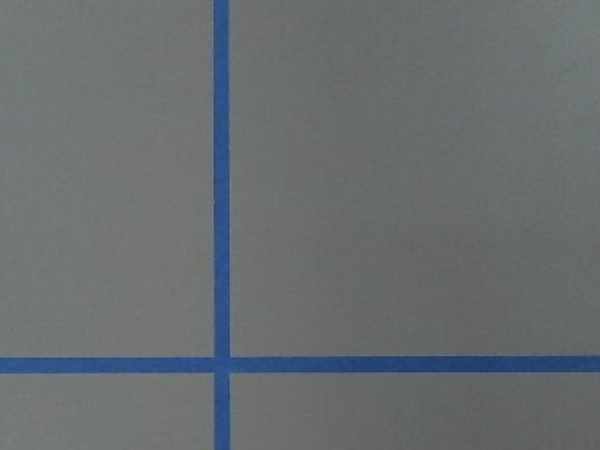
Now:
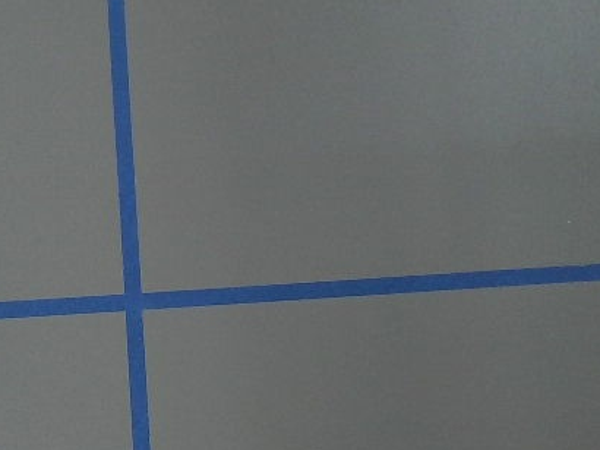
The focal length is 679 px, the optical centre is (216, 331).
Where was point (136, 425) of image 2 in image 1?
out of view
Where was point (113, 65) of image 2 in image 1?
[216, 140]
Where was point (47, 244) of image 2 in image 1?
[145, 305]
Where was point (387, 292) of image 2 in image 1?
[467, 370]
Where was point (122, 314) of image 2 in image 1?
[210, 376]
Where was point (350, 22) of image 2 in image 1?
[446, 107]
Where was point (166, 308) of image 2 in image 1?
[252, 373]
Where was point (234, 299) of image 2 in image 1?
[318, 368]
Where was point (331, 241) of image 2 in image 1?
[415, 318]
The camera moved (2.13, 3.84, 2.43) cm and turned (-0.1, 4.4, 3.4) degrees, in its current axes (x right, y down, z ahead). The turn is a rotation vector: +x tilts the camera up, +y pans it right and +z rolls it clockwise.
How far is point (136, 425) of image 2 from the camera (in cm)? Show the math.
Same point in image 1: out of view, so can't triangulate
Depth by eye ≈ 40.1 cm
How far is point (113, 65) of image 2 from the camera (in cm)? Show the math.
Same point in image 1: (216, 140)
Lens distortion: small
Without the rotation = (216, 140) rotated by (0.1, -4.4, -3.4) degrees = (152, 140)
Disparity in y = 140 - 65 = 75 px
Pixels from centre = 140 - 331 = -191 px
Depth = (focal length × move down - pixels from centre × move ahead) / disparity = (679 × 3.84 - (-191) × 2.43) / 75 = (2607.36 - (-464.13)) / 75 = 3071.49 / 75 = 41.0 cm
